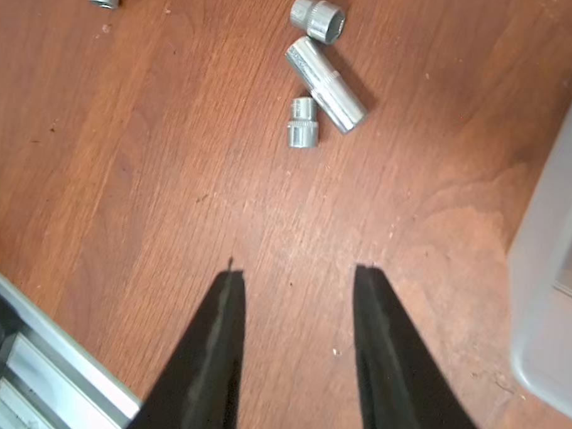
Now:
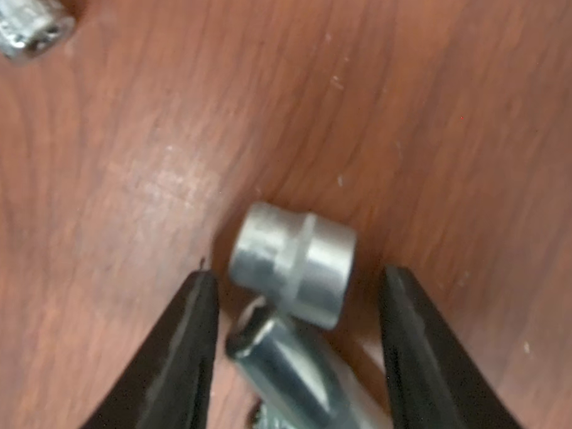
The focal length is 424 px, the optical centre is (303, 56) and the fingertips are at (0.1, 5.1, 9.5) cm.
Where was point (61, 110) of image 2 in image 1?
out of view
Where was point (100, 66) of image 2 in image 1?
out of view
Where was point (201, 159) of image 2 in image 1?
out of view
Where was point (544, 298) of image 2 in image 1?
[435, 49]
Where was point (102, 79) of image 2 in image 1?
out of view
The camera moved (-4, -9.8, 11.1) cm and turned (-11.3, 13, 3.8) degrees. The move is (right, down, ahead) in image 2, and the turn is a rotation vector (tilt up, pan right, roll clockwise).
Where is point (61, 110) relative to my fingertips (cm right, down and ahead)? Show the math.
Match in image 1: out of view, so can't triangulate
Depth by eye ≈ 9.5 cm
Right of the camera = (x − centre x) × depth ÷ focal length = (61 − 303) × 9.5 ÷ 424 = -5.4 cm
Down from the camera = (y − centre y) × depth ÷ focal length = (110 − 56) × 9.5 ÷ 424 = 1.2 cm
From the fingertips = (right, down, depth) − fingertips = (-5.4, 1.2, 9.5) − (0.1, 5.1, 9.5) = (-5.5, -3.9, 0.0) cm
Between the fingers? no
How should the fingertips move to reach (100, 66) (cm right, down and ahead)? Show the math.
Match in image 1: out of view, so can't triangulate
Depth by eye ≈ 9.3 cm
Right of the camera = (x − centre x) × depth ÷ focal length = (100 − 303) × 9.3 ÷ 424 = -4.5 cm
Down from the camera = (y − centre y) × depth ÷ focal length = (66 − 56) × 9.3 ÷ 424 = 0.2 cm
From the fingertips = (right, down, depth) − fingertips = (-4.5, 0.2, 9.3) − (0.1, 5.1, 9.5) = (-4.6, -4.9, -0.2) cm
Between the fingers? no
